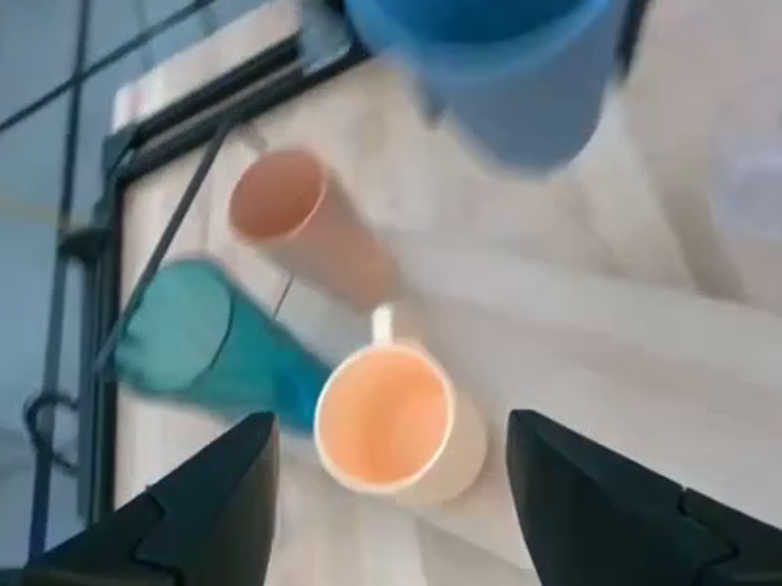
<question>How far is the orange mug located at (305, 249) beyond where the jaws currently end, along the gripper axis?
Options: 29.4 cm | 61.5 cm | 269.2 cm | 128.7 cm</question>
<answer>29.4 cm</answer>
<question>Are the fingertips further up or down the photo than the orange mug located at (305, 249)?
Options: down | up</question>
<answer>down</answer>
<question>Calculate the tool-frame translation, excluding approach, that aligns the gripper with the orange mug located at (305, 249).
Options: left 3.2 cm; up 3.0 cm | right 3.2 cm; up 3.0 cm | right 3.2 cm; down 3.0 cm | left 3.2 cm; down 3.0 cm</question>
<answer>left 3.2 cm; down 3.0 cm</answer>
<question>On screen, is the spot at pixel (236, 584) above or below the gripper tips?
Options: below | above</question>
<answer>below</answer>
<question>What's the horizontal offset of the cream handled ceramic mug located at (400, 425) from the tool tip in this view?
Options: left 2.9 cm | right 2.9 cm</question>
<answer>right 2.9 cm</answer>
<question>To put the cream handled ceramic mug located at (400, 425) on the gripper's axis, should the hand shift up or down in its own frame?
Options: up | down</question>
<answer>down</answer>
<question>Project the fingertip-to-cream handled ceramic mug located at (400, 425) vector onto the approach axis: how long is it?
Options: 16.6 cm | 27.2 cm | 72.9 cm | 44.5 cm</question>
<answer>27.2 cm</answer>
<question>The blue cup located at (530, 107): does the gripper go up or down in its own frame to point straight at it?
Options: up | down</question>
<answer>up</answer>
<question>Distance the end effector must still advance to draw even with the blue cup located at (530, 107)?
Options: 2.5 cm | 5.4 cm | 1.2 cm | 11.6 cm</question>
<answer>11.6 cm</answer>
